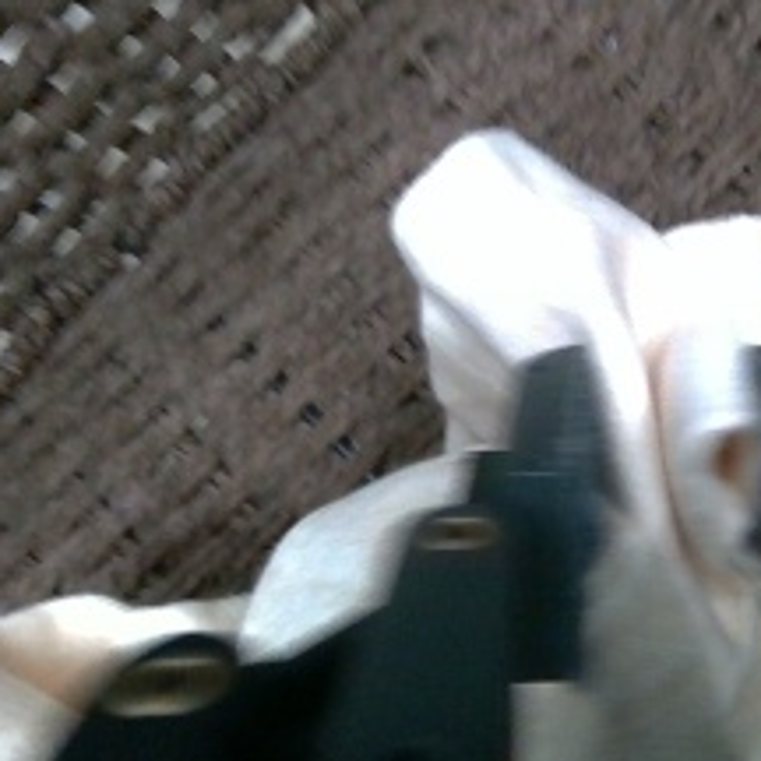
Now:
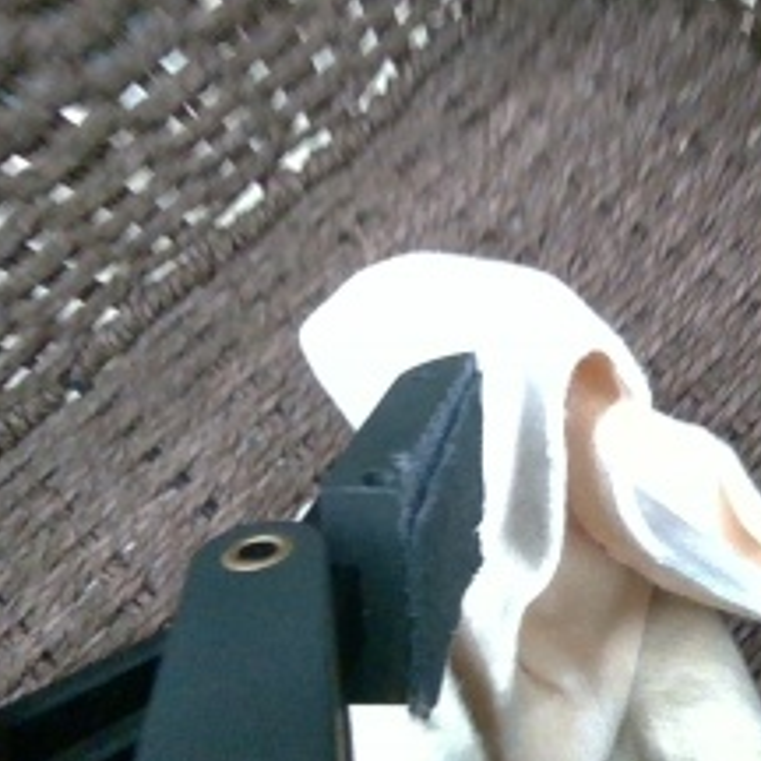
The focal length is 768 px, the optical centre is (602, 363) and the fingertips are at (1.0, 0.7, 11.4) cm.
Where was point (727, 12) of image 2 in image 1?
out of view
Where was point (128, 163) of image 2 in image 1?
out of view
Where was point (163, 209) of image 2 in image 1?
[201, 40]
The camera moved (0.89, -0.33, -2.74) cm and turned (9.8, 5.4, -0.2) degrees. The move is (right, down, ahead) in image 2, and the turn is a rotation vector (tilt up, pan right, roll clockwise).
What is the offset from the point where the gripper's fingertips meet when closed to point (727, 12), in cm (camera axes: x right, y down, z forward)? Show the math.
Match in image 1: out of view, so can't triangulate
Depth by eye ~ 20.6 cm
Right of the camera = (x - centre x) * depth / focal length = (727 - 602) * 20.6 / 768 = 3.4 cm
Down from the camera = (y - centre y) * depth / focal length = (12 - 363) * 20.6 / 768 = -9.4 cm
Offset = (right, down, depth) - fingertips = (3.4, -9.4, 20.6) - (1.0, 0.7, 11.4) = (2.4, -10.1, 9.2) cm
Would closing now pinch that exact spot? no
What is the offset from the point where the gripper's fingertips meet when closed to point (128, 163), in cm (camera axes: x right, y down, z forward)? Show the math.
Match in image 1: out of view, so can't triangulate
Depth by eye ~ 17.5 cm
Right of the camera = (x - centre x) * depth / focal length = (128 - 602) * 17.5 / 768 = -10.8 cm
Down from the camera = (y - centre y) * depth / focal length = (163 - 363) * 17.5 / 768 = -4.6 cm
Offset = (right, down, depth) - fingertips = (-10.8, -4.6, 17.5) - (1.0, 0.7, 11.4) = (-11.8, -5.3, 6.1) cm
Would closing now pinch that exact spot? no
